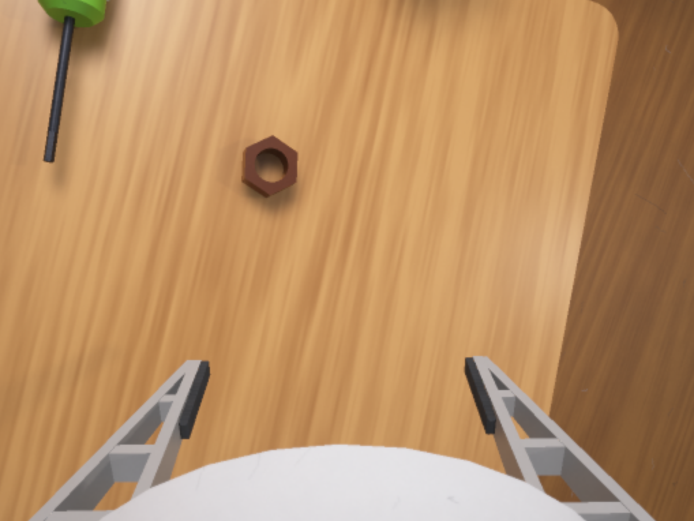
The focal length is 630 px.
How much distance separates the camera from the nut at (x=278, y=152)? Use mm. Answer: 233 mm.
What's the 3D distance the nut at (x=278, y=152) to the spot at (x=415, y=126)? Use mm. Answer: 60 mm.
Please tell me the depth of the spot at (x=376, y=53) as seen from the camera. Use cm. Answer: 25.3 cm.
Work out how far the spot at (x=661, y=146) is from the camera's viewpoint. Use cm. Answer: 29.3 cm.
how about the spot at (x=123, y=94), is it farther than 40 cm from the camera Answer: No.
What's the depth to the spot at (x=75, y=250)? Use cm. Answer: 22.1 cm.
